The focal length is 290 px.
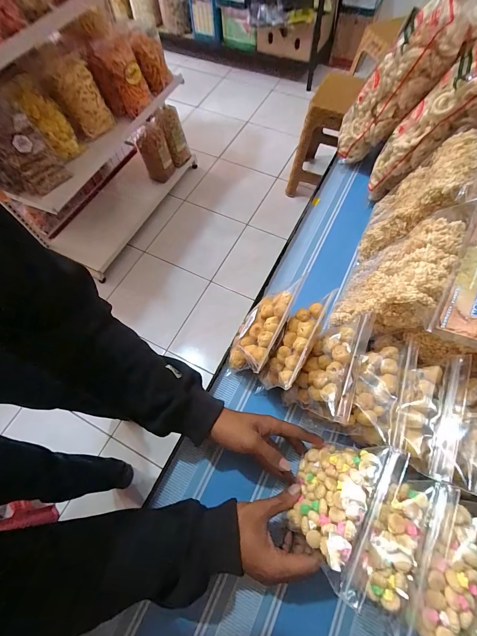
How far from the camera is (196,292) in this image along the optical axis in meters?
1.581

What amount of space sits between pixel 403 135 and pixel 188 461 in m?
0.683

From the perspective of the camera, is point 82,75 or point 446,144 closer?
point 446,144

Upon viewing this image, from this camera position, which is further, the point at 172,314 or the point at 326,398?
the point at 172,314

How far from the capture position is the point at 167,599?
0.329 m

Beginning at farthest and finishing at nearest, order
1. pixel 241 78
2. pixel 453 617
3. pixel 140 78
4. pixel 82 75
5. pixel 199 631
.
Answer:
1. pixel 241 78
2. pixel 140 78
3. pixel 82 75
4. pixel 199 631
5. pixel 453 617

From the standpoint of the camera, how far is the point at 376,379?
38.0cm

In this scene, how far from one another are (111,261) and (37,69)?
841mm

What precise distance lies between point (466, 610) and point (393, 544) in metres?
0.081

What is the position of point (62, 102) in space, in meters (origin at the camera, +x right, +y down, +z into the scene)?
(-0.663, -0.812, 1.078)

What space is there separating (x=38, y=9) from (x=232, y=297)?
1131 mm

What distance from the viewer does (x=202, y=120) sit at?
2.248m

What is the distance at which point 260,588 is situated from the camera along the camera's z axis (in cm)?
37.3

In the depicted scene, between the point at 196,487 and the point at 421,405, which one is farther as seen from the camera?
the point at 196,487

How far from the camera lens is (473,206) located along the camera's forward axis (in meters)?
0.352

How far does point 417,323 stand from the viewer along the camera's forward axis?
0.355m

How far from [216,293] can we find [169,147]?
90.4 centimetres

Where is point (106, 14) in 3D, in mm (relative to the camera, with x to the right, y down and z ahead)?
(-529, -1218, 1151)

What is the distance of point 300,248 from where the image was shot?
0.578 meters

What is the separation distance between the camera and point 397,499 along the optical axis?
325mm

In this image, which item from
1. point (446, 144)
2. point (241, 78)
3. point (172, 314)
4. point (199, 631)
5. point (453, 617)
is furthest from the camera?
point (241, 78)

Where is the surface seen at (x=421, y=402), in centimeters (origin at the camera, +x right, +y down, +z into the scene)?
(22.8, 10.6, 35.8)

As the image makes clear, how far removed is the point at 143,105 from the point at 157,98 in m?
0.186
